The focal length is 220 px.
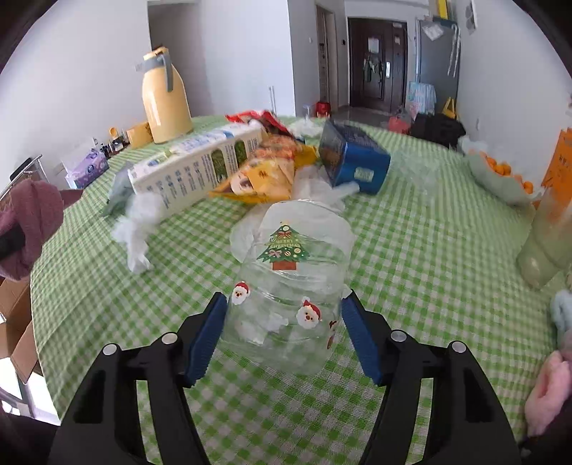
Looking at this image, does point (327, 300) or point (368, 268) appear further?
point (368, 268)

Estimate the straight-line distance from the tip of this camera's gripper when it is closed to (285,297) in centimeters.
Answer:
2.7

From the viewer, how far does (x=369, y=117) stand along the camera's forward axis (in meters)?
3.333

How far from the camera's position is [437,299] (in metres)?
0.156

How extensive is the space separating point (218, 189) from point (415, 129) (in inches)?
75.64

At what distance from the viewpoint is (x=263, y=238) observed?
0.419 ft

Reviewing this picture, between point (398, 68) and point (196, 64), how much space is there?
147.99 inches

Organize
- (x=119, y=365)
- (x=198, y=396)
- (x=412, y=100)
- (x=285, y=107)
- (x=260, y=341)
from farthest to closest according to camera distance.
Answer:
(x=285, y=107) > (x=412, y=100) > (x=198, y=396) > (x=260, y=341) > (x=119, y=365)

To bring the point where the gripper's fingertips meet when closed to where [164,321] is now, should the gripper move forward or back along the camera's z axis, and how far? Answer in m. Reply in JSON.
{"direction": "forward", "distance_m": 0.034}

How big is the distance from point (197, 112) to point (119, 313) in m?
4.274

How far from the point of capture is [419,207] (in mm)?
250

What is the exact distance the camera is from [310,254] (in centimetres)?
11.8

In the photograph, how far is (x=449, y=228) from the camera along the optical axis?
21.7 centimetres

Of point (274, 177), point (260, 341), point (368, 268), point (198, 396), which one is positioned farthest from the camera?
point (274, 177)

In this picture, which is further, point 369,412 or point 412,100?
point 412,100

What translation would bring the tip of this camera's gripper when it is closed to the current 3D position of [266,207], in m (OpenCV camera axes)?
(-0.018, -0.064, 0.077)

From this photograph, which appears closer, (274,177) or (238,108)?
(274,177)

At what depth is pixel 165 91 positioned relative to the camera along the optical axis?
466mm

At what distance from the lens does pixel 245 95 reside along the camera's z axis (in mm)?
2730

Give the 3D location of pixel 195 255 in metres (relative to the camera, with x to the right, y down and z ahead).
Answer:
(-0.094, 0.019, 0.219)

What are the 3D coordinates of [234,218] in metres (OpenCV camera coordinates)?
(-0.060, -0.022, 0.259)

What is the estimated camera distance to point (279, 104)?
260.2 cm

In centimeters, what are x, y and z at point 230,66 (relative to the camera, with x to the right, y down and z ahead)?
(-80.5, -251.5, 246.7)

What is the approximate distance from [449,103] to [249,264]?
2962 mm

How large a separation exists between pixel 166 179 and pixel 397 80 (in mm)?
4819

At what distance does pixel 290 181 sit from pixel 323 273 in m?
0.136

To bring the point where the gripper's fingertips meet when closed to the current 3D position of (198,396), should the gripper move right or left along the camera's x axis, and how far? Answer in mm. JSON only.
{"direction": "left", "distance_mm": 63}
